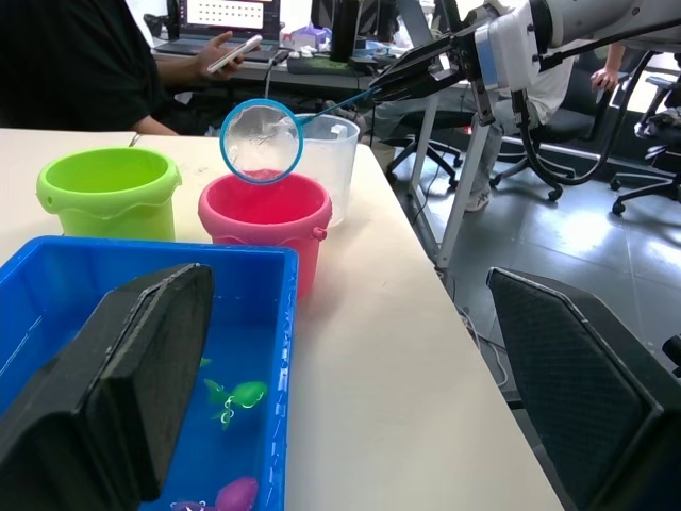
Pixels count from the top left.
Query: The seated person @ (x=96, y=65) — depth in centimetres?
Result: 82.8
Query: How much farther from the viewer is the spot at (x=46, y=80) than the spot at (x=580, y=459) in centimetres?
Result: 75.3
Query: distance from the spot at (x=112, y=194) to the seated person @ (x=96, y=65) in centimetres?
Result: 69.3
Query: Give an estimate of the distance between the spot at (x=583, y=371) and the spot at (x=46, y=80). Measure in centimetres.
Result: 104.8
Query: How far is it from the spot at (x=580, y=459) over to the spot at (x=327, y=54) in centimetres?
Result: 131.7
